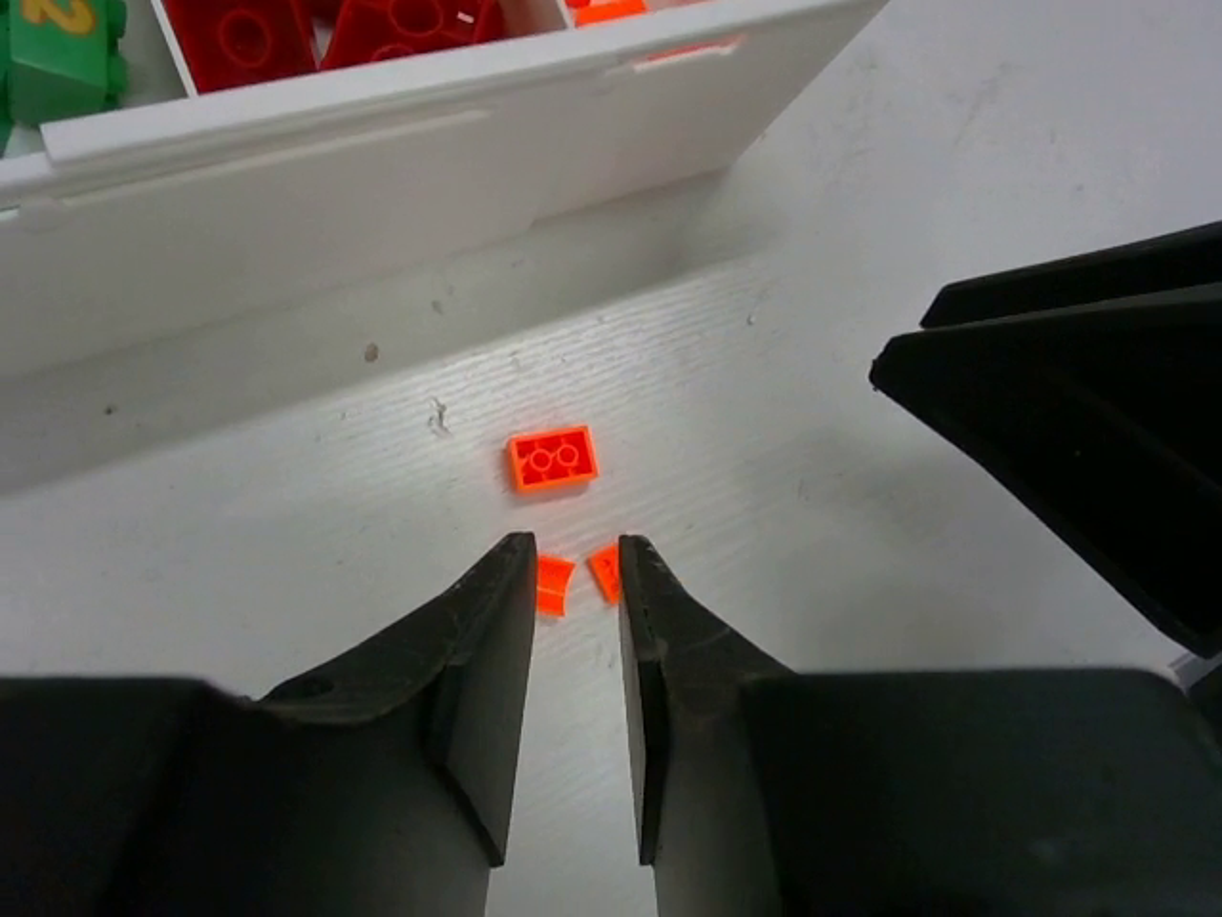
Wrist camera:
Operator: Switching this landscape shot to portrait by rotating it 90 degrees to the left, is the small orange plastic brick at (558, 457) above or below the green lego at (65, 65)?
Robot: above
Operator: Asked which side of the green lego at (65, 65) the small orange plastic brick at (558, 457) is on, which answer would be a lie, left or right?
Robot: left
